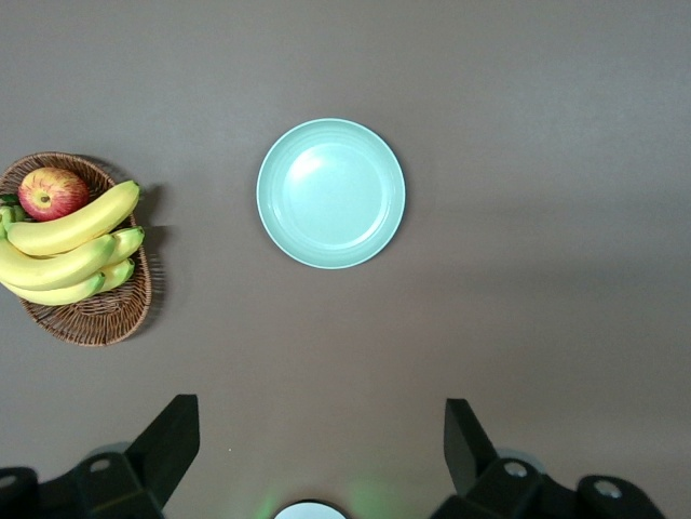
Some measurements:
Prompt: Which has more distance from the camera: the surface at <122, 127> or the surface at <262, 407>?
[A] the surface at <262, 407> [B] the surface at <122, 127>
Response: A

Prompt: What's the camera's distance to the surface at <299, 223>?
[A] 447.6 cm [B] 58.8 cm [C] 227.6 cm [D] 115.7 cm
Response: B

Prompt: Let me check the distance from the surface at <141, 210> to the surface at <299, 223>.
[A] 209.4 cm [B] 47.9 cm [C] 22.9 cm [D] 100.2 cm
Response: C

Prompt: Depth estimate for the surface at <141, 210>, please.
[A] 59.8 cm [B] 84.1 cm
Response: A

Prompt: Tell me the distance between the camera and the surface at <427, 169>.
[A] 111.5 cm [B] 219.0 cm [C] 56.8 cm [D] 430.0 cm
Response: C

Prompt: Report the point-to-point distance between the surface at <122, 127> and the surface at <262, 407>.
[A] 26.7 cm [B] 79.6 cm [C] 137.6 cm [D] 46.1 cm
Response: D

